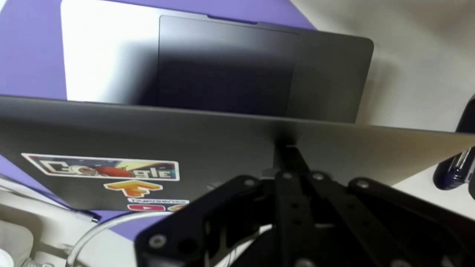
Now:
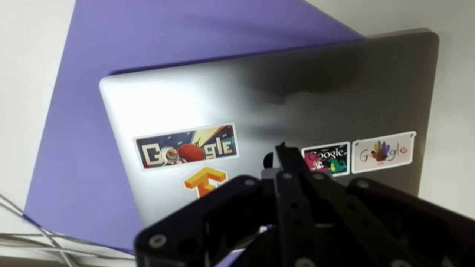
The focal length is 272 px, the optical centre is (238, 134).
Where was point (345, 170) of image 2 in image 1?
hidden
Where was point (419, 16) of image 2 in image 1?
[362, 23]
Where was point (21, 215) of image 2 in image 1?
out of view
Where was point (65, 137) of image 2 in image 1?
[10, 50]
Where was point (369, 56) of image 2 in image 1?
[318, 46]
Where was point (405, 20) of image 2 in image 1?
[351, 23]
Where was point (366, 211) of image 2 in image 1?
on the gripper
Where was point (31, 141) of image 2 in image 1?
out of view
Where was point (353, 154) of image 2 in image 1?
hidden
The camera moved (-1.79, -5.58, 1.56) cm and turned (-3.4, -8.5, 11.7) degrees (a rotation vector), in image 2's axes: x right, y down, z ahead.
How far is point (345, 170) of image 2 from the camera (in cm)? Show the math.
In image 1: hidden, so can't triangulate
Estimated depth ≈ 28.5 cm
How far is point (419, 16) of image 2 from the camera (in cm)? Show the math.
In image 1: (362, 23)
Lens distortion: small
With the camera's turn undone = (362, 23) rotated by (3.4, 8.5, -11.7) degrees = (389, -36)
Disparity in y = -36 − 16 = -52 px
Pixels from centre = -36 − 134 = -170 px
Depth = (focal length × move down − pixels from centre × move ahead) / disparity = (272 × (-5.58) − (-170) × 1.56) / (-52) = (-1517.76 − (-265.2)) / (-52) = -1252.56 / (-52) = 24.1 cm
